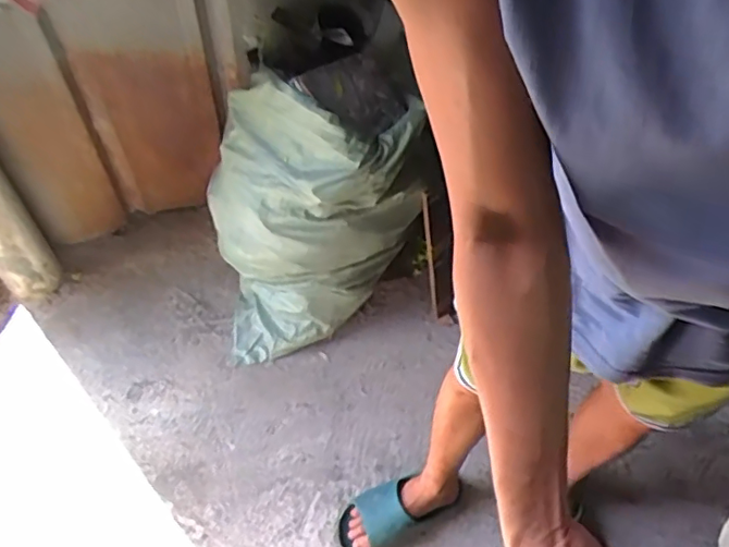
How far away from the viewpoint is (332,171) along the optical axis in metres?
1.056

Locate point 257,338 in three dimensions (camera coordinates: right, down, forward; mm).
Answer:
(-245, 148, 1413)

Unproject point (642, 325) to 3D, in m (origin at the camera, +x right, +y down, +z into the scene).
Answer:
(0.245, 0.046, 0.544)

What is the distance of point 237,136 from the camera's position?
1141mm

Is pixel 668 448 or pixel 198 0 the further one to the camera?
pixel 668 448

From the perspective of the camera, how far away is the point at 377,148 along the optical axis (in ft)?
3.402

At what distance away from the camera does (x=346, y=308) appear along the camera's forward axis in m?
1.403

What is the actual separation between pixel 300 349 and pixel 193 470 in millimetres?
343

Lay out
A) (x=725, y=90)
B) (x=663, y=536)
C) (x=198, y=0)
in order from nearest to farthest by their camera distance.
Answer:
(x=725, y=90)
(x=198, y=0)
(x=663, y=536)

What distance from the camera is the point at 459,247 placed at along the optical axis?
41.4 cm

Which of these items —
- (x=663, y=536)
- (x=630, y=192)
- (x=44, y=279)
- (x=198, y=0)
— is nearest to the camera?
(x=630, y=192)

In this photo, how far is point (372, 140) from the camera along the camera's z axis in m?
1.036

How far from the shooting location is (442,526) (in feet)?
4.003

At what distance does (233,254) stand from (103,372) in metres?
0.389

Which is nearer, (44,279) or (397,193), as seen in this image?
(397,193)

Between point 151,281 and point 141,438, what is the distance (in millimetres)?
373

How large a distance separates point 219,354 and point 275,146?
0.529 m

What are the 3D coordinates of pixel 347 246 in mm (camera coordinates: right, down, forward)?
(-32, -51, 1182)

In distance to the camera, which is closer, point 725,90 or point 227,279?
point 725,90

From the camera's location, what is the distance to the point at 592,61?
0.271m

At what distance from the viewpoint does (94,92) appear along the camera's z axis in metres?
1.220

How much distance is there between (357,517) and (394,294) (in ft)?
1.802

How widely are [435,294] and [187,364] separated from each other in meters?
0.581
